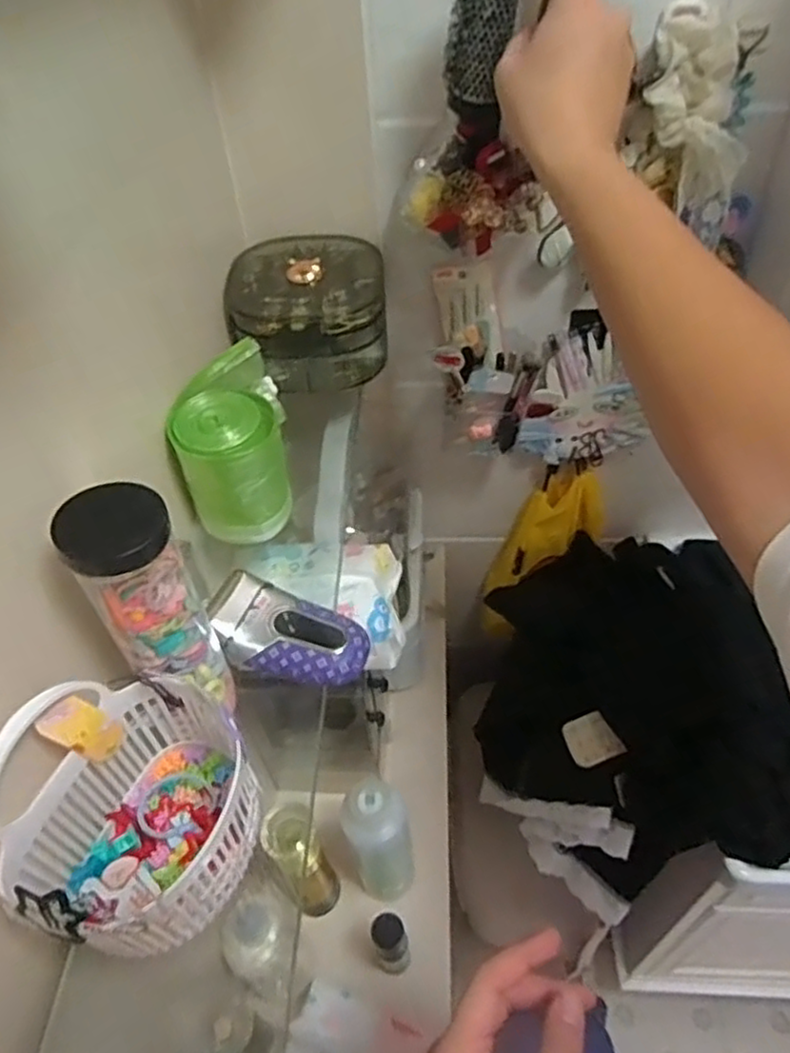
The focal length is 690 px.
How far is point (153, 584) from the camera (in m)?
0.355
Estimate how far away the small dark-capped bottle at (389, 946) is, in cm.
67.3
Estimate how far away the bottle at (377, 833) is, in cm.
67.9
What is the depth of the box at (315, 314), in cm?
69.0
